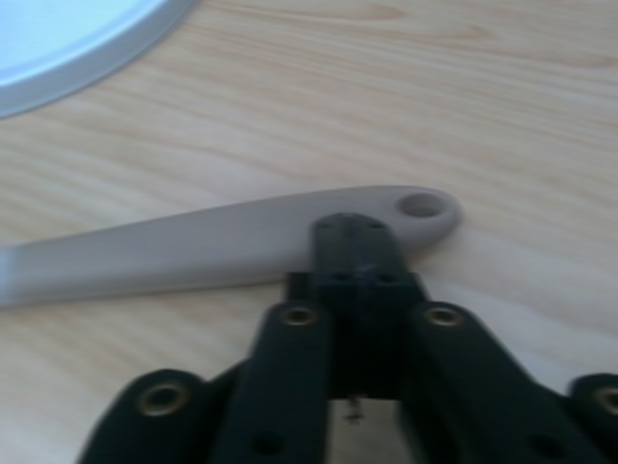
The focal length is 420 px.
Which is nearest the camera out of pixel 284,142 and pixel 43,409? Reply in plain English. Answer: That would be pixel 43,409.
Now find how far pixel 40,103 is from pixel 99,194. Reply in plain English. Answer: approx 0.052 m
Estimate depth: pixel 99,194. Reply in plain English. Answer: I'd estimate 0.138 m.
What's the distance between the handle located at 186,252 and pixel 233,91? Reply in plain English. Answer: Straight line: 0.075 m.
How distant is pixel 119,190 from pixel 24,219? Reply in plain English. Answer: Roughly 0.031 m.
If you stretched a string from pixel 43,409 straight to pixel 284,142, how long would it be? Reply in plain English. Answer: Somewhere around 0.106 m.
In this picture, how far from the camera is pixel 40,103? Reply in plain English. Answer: Pixel 40,103 sits about 0.157 m away.
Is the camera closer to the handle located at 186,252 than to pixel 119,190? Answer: yes
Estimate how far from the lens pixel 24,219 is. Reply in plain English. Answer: It's roughly 0.134 m from the lens.
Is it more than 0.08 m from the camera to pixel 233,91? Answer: yes
